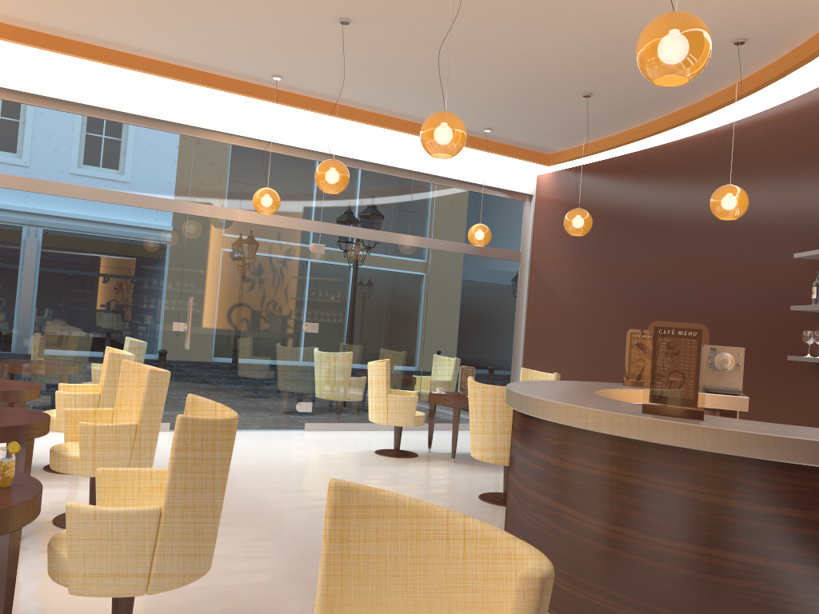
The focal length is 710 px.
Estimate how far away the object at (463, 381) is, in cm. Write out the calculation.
Opposite edges: (467, 365), (465, 394)
Actual size ≈ 33.1 cm
Size in the image = √((467 − 465)² + (394 − 365)²) = 29 px
Distance from the camera = focal length × actual size ÷ size in the image = 710 × 33.1 ÷ 29 = 810.4 cm
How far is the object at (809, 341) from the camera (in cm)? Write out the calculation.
Opposite edges: (808, 330), (808, 357)
Actual size ≈ 22.7 cm
Size in the image = 357 − 330 = 27 px
Distance from the camera = focal length × actual size ÷ size in the image = 710 × 22.7 ÷ 27 = 596.9 cm
